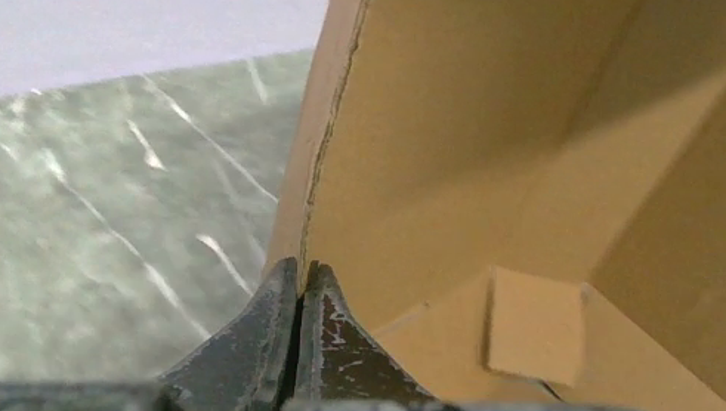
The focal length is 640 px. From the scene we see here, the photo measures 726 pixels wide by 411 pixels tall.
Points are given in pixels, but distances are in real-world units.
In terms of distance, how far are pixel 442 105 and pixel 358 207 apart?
44 mm

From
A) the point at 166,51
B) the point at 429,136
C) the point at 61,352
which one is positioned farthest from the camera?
the point at 166,51

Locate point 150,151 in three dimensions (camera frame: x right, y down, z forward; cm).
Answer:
(-13.9, -3.5, 41.1)

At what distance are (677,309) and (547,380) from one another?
0.213 feet

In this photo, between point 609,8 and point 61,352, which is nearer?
point 609,8

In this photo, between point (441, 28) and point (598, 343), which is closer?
point (441, 28)

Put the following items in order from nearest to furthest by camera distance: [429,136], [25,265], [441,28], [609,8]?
[441,28], [429,136], [609,8], [25,265]

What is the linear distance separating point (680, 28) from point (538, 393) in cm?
16.2

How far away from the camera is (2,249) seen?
0.33 m

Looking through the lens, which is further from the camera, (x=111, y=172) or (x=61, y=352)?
(x=111, y=172)

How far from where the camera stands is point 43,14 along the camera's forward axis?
39.6 cm

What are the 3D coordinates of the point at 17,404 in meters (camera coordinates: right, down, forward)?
(-0.018, 0.011, 0.033)

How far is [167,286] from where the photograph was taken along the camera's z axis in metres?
0.34

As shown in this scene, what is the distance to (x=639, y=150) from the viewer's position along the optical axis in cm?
27.7

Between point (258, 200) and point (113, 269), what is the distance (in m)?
0.10

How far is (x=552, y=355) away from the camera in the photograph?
0.29 m

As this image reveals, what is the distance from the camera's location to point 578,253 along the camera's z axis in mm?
306

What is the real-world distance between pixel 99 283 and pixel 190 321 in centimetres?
5.2

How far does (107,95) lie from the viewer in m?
0.44

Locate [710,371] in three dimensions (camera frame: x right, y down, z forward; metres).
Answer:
(0.149, 0.072, 0.281)

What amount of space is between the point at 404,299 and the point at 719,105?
0.489 ft

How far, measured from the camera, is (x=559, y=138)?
0.28 meters

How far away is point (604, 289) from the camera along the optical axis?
12.14 inches
